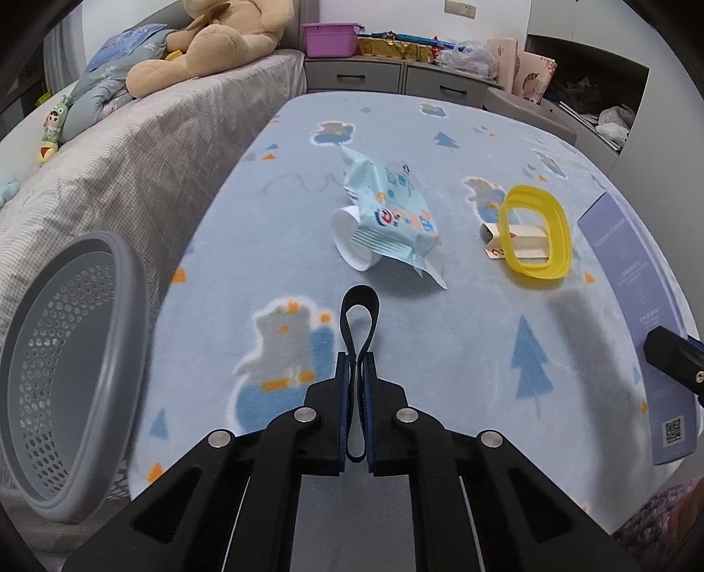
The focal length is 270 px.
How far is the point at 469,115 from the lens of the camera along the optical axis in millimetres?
394

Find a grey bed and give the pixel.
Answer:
(110, 154)

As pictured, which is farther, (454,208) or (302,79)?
(302,79)

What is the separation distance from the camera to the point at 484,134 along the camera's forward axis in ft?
1.113

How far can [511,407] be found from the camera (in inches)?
4.88

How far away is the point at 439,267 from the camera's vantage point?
16.6 centimetres

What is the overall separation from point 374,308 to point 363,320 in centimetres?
1.7

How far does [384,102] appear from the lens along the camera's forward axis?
1.280ft

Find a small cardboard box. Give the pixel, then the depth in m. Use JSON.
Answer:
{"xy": [519, 240], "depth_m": 0.181}

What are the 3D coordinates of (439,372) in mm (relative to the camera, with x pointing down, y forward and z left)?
(38, 136, -46)

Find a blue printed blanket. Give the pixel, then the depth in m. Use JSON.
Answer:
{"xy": [440, 352], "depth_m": 0.143}

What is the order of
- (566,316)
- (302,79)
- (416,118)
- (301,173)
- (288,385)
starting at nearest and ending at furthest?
(288,385), (566,316), (301,173), (416,118), (302,79)

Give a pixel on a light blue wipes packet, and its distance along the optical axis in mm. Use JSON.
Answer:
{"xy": [391, 211], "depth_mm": 142}

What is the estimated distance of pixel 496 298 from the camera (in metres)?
0.163

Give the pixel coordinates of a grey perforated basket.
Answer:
(66, 378)

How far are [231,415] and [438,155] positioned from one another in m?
0.315

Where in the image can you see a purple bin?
(332, 37)

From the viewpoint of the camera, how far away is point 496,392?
12.9 centimetres

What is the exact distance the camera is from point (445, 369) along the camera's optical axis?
137 mm

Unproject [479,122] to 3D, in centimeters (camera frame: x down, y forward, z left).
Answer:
(-32.7, 37.8, -23.1)

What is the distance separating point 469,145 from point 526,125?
341mm

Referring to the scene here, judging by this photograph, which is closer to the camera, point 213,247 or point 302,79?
point 213,247

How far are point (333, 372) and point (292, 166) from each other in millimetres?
211
